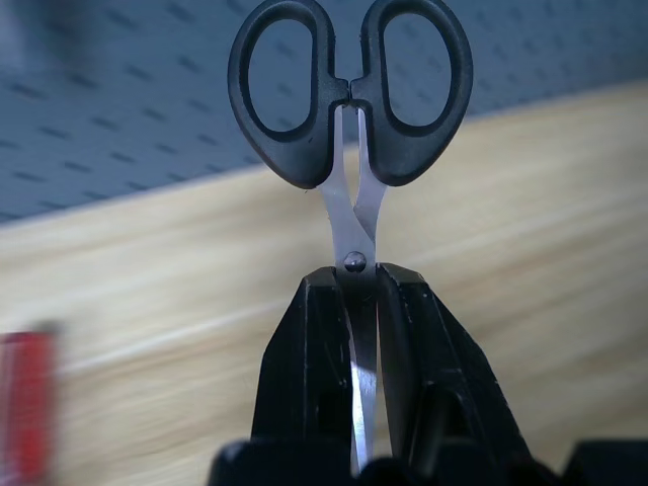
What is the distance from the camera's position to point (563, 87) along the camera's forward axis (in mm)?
306

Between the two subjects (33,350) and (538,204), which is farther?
(538,204)

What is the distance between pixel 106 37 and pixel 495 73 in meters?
0.23

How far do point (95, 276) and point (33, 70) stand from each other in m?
0.11

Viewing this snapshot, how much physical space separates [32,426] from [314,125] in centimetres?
18.9

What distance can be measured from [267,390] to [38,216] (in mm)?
248

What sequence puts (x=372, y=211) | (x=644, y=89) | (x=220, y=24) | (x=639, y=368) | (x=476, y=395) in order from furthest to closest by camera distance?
1. (x=644, y=89)
2. (x=639, y=368)
3. (x=220, y=24)
4. (x=372, y=211)
5. (x=476, y=395)

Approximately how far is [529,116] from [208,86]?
0.809ft

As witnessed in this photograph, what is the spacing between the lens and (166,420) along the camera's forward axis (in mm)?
187

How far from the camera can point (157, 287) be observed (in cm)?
22.4

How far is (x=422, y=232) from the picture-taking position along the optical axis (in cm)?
24.8

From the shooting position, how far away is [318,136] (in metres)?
0.10

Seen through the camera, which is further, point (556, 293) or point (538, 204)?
point (538, 204)

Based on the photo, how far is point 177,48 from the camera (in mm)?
187

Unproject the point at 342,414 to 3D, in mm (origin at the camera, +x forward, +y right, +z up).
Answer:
(65, 3, -28)

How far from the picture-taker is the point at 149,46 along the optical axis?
18.2 cm

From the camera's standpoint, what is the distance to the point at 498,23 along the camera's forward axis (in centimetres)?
23.6

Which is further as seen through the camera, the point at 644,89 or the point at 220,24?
the point at 644,89

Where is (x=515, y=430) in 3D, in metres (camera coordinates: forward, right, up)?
(0.061, 0.029, -0.028)

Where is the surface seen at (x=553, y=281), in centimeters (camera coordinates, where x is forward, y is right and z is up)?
(23.4, 13.5, -2.1)

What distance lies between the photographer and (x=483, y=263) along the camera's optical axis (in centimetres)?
23.8

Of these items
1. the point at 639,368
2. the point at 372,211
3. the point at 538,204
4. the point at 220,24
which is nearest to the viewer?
the point at 372,211

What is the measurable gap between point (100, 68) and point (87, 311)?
0.12 m
